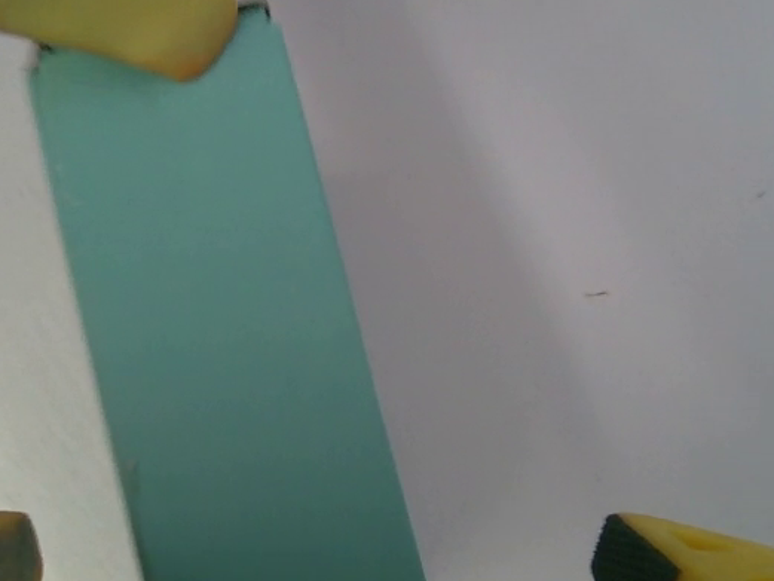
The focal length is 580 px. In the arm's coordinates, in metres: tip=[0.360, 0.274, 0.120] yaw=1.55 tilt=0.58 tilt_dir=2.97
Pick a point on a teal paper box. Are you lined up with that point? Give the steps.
Teal paper box: at (235, 373)
Going straight down, the gripper lands at: (318, 548)
Error right in the image ≈ -0.014 m
Error up in the image ≈ 0.028 m
Image right, in the arm's axes = (cos(yaw), sin(yaw)) = (cos(1.55), sin(1.55)) = (0.021, 1.000)
Image up, in the arm's axes = (-sin(yaw), cos(yaw)) = (-1.000, 0.021)
Move = error right × image right + error up × image up = -0.014 × (0.021, 1.000) + 0.028 × (-1.000, 0.021) = (-0.028, -0.013) m
Target = tip + move = (0.360, 0.274) + (-0.028, -0.013) = (0.332, 0.261) m
Length of the move = √((-0.028)² + (-0.013)²) = 0.031 m
Lined up (within 0.02 m)? 0.031 ≥ 0.02, so no
